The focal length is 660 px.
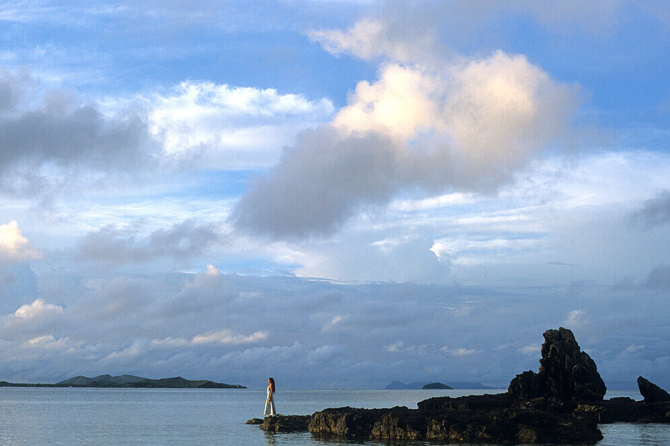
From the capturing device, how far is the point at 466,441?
57878 mm

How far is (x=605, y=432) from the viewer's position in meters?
74.6

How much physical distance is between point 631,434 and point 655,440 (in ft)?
26.9

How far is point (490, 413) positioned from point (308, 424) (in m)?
18.9

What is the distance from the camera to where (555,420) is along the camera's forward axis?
6433 centimetres

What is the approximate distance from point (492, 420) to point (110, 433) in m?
40.8

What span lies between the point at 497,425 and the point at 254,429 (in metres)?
28.3

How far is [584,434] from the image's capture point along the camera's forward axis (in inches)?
2448

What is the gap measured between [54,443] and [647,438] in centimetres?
5670

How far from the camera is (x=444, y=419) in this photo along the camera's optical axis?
61.1 m

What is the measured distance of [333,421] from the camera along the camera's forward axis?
65324 millimetres

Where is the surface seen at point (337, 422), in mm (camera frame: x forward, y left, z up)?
(64895, -223, -19700)

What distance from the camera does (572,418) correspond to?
216ft

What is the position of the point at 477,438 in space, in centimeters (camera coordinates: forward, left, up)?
(5862, -1266, -1921)

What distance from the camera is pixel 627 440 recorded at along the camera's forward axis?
210 feet

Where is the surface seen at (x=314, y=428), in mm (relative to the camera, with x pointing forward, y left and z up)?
(66591, 2085, -20843)

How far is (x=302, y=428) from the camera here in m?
69.7

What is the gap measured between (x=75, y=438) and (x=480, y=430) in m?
39.0
